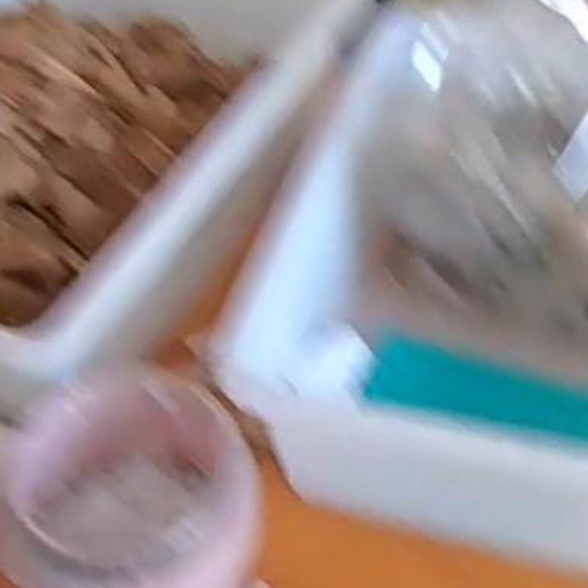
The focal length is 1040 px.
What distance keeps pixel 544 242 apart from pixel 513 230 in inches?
0.76

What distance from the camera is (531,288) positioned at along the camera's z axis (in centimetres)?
62.3

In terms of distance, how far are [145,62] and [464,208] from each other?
287 millimetres

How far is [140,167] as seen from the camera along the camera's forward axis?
67.0 centimetres

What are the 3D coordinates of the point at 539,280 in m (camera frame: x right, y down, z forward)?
(0.141, -0.008, 0.617)

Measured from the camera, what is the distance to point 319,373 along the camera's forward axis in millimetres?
599

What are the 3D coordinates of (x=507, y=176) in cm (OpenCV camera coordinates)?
(12.1, -6.7, 60.8)

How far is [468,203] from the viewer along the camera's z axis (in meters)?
0.62

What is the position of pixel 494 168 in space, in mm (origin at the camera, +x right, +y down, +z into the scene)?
(114, -72, 610)

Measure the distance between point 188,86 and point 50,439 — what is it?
13.40 inches

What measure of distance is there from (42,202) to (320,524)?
0.26 m

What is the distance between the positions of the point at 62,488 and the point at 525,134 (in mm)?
327

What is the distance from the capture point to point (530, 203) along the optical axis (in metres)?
0.61

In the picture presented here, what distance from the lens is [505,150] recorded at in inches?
23.95

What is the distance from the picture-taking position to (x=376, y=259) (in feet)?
2.27

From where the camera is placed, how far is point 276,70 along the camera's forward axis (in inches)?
26.49

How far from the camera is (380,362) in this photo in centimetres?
63.3
